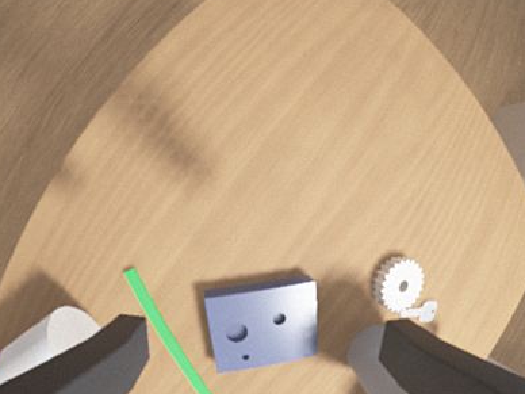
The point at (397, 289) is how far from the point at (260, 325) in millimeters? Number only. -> 114
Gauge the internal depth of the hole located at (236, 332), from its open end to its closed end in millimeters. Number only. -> 6
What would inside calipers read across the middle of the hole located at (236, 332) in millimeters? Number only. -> 15
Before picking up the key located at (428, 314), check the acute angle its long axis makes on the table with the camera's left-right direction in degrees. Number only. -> 9
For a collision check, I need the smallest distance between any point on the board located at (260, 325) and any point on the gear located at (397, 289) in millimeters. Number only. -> 57
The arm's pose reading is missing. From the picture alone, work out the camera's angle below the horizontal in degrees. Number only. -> 79
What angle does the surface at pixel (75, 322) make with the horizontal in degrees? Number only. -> 90
